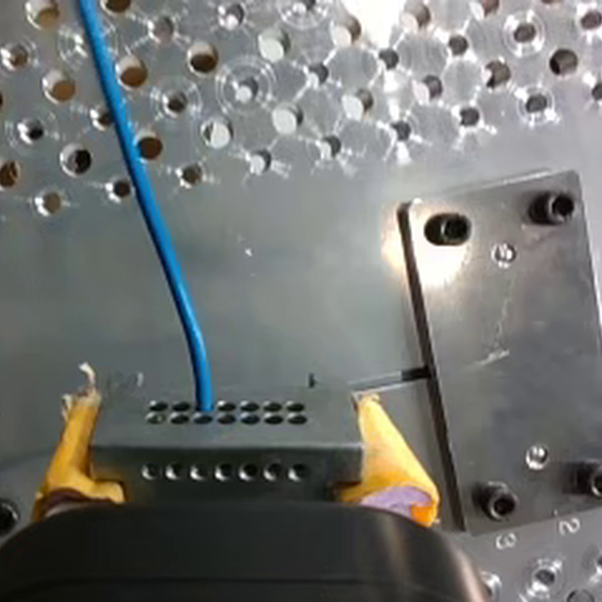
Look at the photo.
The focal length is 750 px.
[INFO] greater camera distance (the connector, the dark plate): dark plate
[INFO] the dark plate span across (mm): 51
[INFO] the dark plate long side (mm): 99
